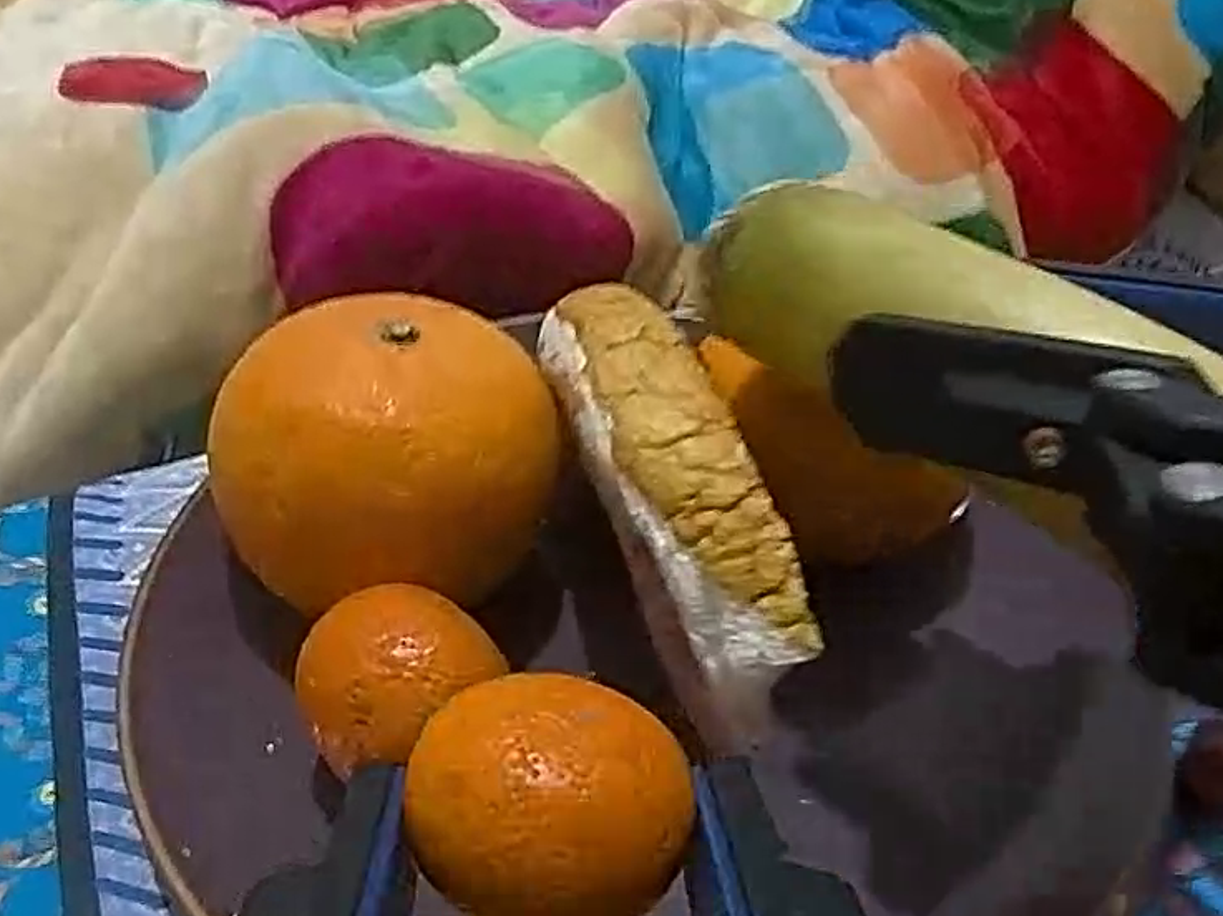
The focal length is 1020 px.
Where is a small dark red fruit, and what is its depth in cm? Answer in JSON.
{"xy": [1218, 774], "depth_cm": 16.8}
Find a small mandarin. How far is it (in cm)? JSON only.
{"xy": [397, 674], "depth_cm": 14.9}
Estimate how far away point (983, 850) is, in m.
0.155
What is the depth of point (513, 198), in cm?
39.1
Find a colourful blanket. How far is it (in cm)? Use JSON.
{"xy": [219, 126], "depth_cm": 38.6}
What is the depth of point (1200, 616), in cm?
6.9
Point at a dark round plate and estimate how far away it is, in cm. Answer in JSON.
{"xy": [931, 724], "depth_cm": 17.9}
